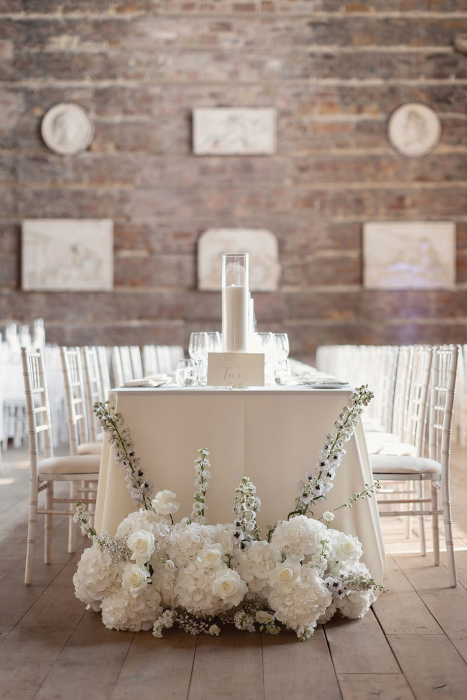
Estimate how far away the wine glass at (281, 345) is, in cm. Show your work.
Opposite edges: (279, 333), (281, 360)
Physical span ~ 11.0 cm
Span in pixels = sqrt((281 - 279)**2 + (360 - 333)**2) = 27 px
Focal length ~ 690 px
Depth = focal length * physical span / span in pixels = 690 * 11.0 / 27 = 281.1 cm
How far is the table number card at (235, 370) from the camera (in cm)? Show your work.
Opposite edges: (207, 369), (264, 369)
Physical span ~ 20.2 cm
Span in pixels = 264 - 207 = 57 px
Depth = focal length * physical span / span in pixels = 690 * 20.2 / 57 = 244.5 cm
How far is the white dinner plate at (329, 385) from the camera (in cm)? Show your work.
Opposite edges: (309, 385), (349, 385)
Physical span ~ 14.0 cm
Span in pixels = 349 - 309 = 40 px
Depth = focal length * physical span / span in pixels = 690 * 14.0 / 40 = 241.5 cm
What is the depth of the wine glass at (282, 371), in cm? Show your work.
Opposite edges: (282, 360), (282, 385)
Physical span ~ 9.7 cm
Span in pixels = 385 - 360 = 25 px
Depth = focal length * physical span / span in pixels = 690 * 9.7 / 25 = 267.7 cm
